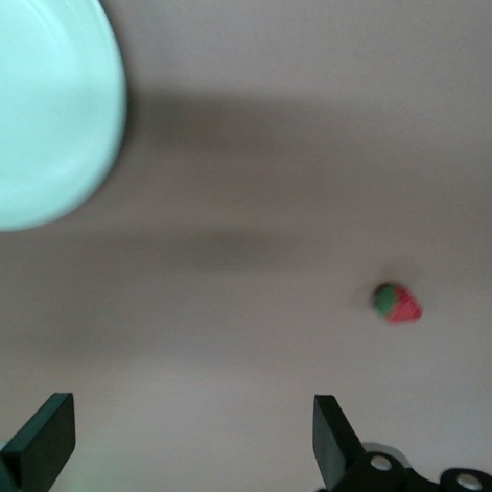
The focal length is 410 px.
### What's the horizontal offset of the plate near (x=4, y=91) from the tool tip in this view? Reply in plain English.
Around 131 mm to the left.

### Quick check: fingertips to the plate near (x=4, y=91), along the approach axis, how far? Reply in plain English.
Estimated 112 mm.

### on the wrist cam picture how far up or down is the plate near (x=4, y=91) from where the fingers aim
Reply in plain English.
Should be 157 mm up.

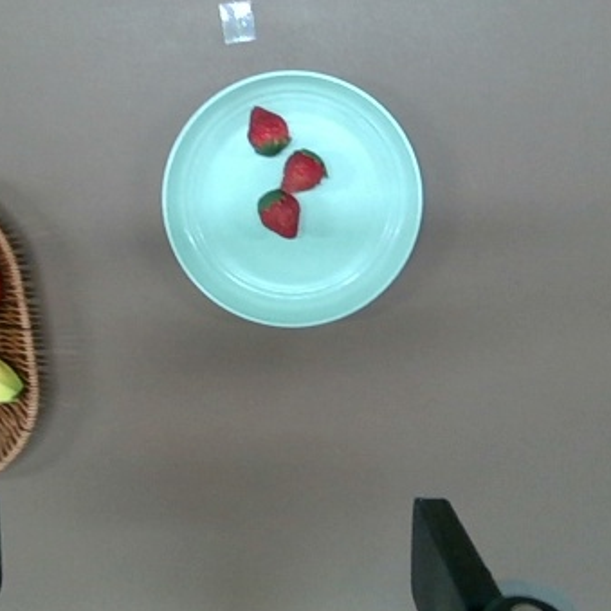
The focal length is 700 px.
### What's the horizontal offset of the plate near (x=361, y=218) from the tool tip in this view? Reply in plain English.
Around 95 mm to the right.

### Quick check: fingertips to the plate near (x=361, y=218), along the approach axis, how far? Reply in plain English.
Estimated 391 mm.

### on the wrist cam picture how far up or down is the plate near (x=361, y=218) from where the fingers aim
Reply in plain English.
Should be 52 mm up.

